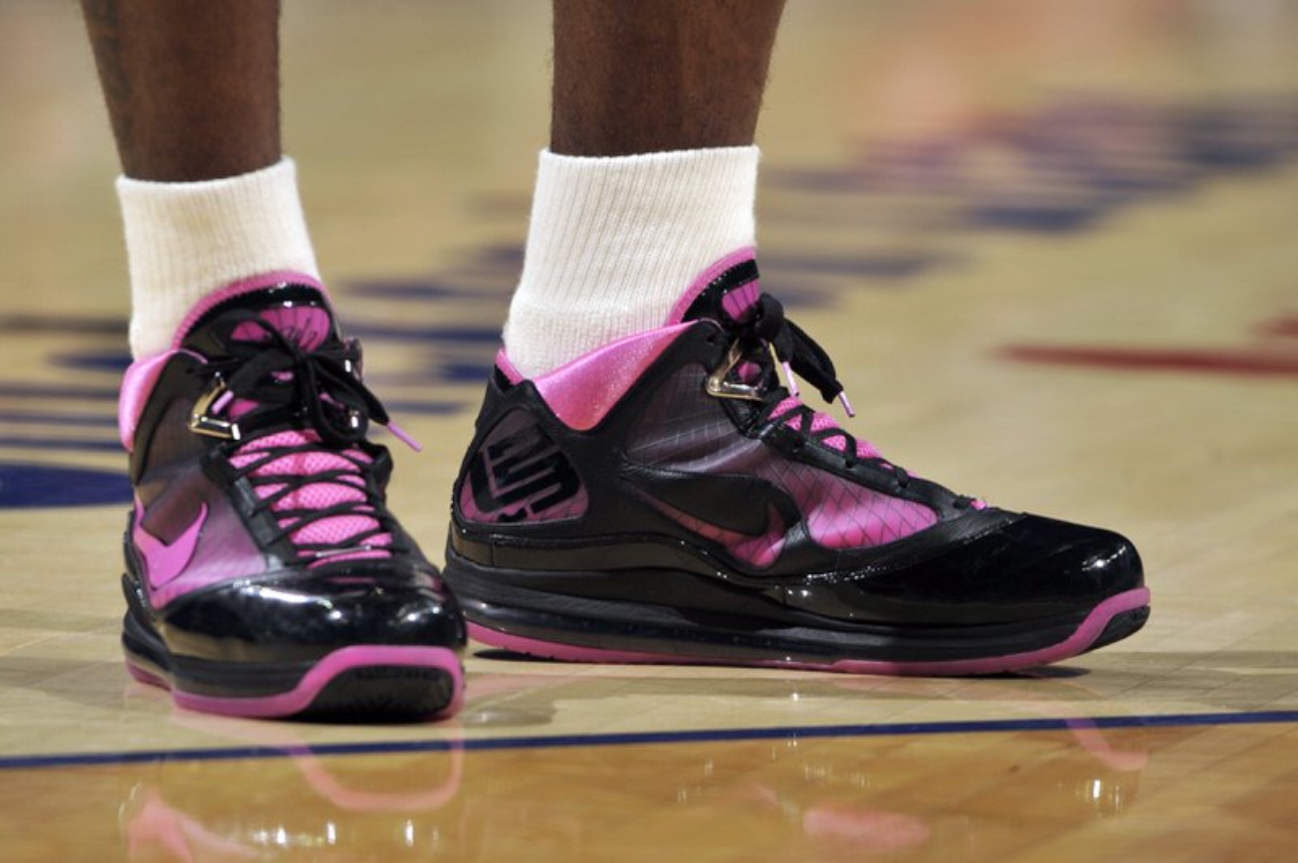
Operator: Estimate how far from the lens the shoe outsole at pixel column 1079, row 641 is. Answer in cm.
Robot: 186.1 cm.
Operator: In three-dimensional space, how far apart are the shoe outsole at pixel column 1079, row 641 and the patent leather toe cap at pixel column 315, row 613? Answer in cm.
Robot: 36.4 cm.
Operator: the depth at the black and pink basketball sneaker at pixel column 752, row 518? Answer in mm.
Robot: 1899 mm.
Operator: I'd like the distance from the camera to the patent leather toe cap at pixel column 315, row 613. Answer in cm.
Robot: 173.9 cm.
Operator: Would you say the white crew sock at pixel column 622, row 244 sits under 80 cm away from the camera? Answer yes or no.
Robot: No.
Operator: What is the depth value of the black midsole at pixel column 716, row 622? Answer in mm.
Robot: 1901 mm.
